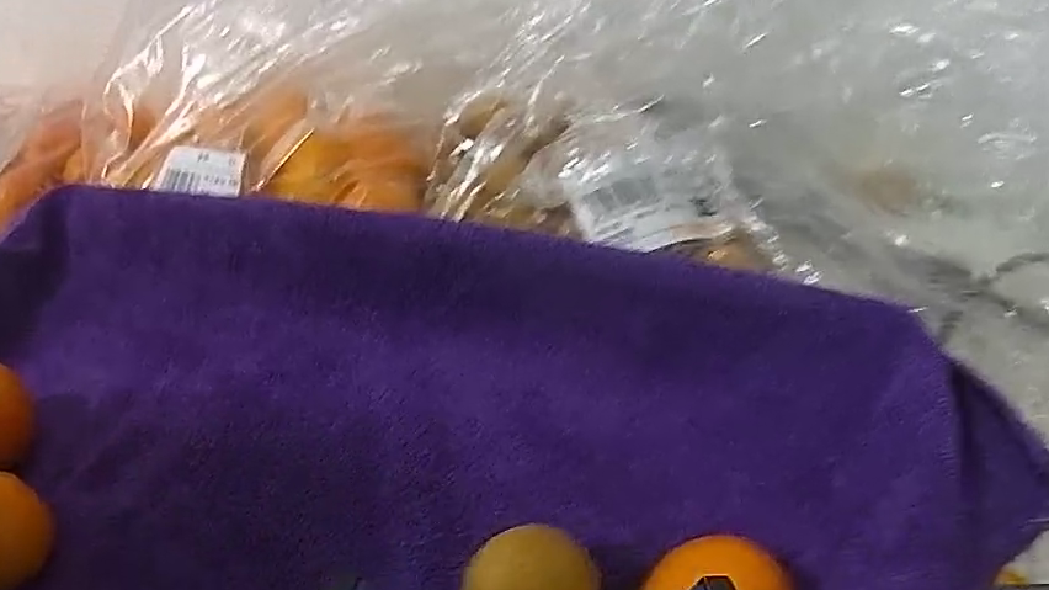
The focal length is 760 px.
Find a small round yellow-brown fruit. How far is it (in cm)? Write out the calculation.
Location: (531, 586)
Endpoints: (462, 585), (600, 585)
Span in pixels = 600 - 462 = 138 px
True span ≈ 3.0 cm
Distance from the camera = focal length * true span / span in pixels = 760 * 3.0 / 138 = 16.5 cm
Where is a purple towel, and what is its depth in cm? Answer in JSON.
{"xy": [271, 398], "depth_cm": 22.4}
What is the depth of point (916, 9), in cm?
22.1
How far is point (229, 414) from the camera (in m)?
0.22
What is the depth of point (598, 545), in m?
0.18
